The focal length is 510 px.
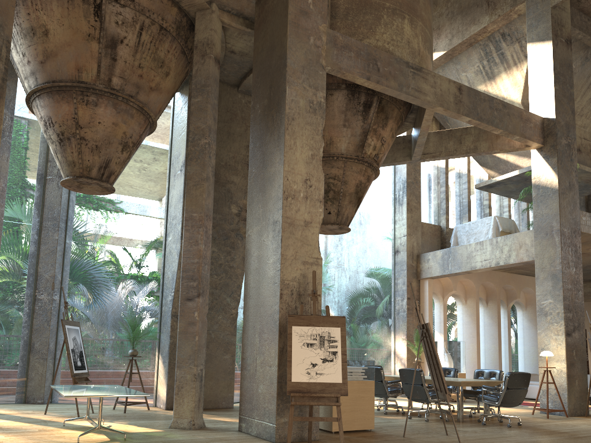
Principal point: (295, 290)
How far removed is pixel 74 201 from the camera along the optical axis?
3615 centimetres

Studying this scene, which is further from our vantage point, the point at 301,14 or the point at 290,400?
the point at 301,14

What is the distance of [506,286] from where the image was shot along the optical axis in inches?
644

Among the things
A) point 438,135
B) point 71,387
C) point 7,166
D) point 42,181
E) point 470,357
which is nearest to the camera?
point 71,387

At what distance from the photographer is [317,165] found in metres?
6.79

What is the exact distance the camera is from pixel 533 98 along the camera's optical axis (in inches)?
445

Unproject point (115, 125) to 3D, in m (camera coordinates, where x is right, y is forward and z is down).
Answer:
(-2.76, 7.79, -2.53)

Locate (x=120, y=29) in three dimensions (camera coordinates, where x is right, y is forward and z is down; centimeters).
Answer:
(-253, 736, -378)

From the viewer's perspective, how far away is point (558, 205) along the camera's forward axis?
1055 cm

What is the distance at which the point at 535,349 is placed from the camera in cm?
1659

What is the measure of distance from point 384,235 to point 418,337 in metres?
47.1

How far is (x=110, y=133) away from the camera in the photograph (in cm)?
779

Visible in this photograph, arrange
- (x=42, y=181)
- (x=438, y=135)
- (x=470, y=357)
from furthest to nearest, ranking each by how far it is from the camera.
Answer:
1. (x=42, y=181)
2. (x=470, y=357)
3. (x=438, y=135)

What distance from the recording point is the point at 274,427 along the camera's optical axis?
6.13 m

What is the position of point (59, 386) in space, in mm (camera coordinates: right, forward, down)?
(-3219, 6925, 1321)

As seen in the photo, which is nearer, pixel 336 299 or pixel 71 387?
pixel 71 387

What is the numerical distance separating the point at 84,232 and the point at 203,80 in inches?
1352

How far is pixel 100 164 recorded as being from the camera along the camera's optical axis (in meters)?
7.87

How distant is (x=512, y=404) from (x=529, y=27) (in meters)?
8.67

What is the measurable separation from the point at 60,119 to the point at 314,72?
12.7ft

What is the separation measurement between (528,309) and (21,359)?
3076cm

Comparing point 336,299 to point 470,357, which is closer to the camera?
point 470,357

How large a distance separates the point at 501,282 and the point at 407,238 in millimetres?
3758
